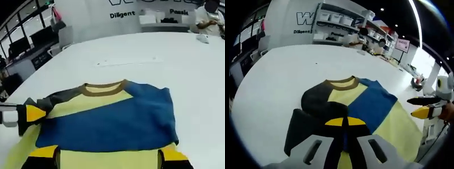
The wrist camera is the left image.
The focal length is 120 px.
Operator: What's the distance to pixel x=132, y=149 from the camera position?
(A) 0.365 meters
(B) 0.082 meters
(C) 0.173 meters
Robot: (C)
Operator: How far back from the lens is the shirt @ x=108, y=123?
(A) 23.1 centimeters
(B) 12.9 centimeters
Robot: (A)
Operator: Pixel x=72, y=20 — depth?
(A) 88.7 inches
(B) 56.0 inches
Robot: (A)
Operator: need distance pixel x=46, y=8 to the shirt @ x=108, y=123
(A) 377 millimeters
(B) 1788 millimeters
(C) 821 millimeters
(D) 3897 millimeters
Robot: (D)
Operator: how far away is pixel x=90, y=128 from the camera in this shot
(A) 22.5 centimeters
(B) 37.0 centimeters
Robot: (A)
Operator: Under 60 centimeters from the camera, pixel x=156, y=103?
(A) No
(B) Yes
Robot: (B)
